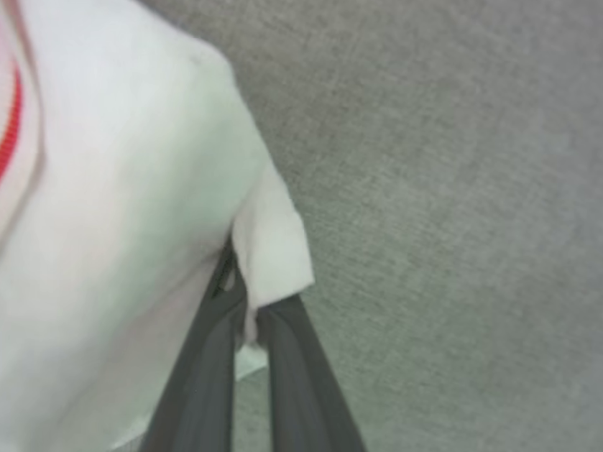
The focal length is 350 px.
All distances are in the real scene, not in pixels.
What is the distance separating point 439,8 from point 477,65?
21 millimetres

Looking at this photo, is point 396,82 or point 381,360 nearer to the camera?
point 396,82

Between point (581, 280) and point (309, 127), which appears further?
point (581, 280)

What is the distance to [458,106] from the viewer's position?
0.114 metres

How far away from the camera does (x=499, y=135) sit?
0.121m

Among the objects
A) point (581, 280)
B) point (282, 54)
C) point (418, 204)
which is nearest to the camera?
point (282, 54)

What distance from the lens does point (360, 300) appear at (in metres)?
0.120

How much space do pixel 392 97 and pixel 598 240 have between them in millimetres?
99

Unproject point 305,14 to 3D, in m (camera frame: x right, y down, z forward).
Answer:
(0.001, -0.058, 0.096)

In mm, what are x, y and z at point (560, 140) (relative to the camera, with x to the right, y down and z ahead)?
(86, -29, 128)

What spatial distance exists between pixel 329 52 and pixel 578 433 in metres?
0.191

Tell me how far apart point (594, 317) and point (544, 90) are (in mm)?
92

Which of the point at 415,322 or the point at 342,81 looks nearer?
the point at 342,81

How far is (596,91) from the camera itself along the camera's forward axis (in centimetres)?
12.8

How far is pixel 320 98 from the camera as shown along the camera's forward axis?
0.102m

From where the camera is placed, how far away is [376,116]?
0.107m

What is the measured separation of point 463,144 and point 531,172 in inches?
1.12

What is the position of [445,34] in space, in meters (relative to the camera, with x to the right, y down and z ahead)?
(0.042, -0.056, 0.108)

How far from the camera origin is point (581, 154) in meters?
0.132

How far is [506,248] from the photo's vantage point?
0.432 ft

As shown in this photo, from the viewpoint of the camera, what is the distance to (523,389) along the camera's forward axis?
15.0 centimetres

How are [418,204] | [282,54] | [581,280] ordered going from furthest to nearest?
[581,280]
[418,204]
[282,54]

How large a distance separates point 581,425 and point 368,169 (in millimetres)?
155
